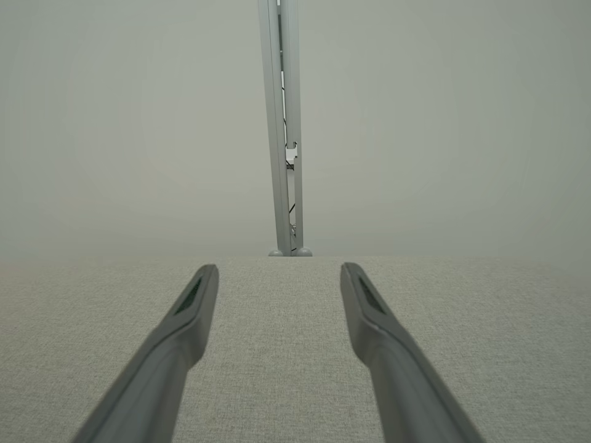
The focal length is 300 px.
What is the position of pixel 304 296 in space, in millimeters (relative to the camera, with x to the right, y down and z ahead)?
(10, 88, 350)

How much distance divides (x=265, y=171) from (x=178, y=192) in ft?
0.72

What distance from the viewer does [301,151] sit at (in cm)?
69.6

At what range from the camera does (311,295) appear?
35.3cm

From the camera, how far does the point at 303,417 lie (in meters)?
0.21

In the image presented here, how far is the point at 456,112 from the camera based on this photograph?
647mm

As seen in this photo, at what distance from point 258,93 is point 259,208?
252 mm

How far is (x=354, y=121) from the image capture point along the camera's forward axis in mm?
667

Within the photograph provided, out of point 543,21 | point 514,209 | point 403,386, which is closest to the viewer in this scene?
point 403,386

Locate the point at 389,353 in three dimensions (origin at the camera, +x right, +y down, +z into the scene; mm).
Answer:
(22, 32, 71)

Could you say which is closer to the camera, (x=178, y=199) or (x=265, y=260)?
(x=265, y=260)

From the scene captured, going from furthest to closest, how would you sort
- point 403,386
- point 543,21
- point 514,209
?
1. point 514,209
2. point 543,21
3. point 403,386

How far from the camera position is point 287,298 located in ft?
1.14

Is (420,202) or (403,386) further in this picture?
(420,202)

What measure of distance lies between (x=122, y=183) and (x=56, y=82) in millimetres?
250

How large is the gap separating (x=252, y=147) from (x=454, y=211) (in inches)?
19.05

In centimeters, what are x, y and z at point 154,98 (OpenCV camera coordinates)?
(-30.7, -26.8, 65.8)

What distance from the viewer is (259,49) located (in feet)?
2.04

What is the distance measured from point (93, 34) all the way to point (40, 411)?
0.71 meters

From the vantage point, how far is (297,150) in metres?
0.69

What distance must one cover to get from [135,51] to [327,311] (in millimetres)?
654

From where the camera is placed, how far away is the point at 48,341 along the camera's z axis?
0.918ft

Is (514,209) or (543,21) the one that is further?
(514,209)
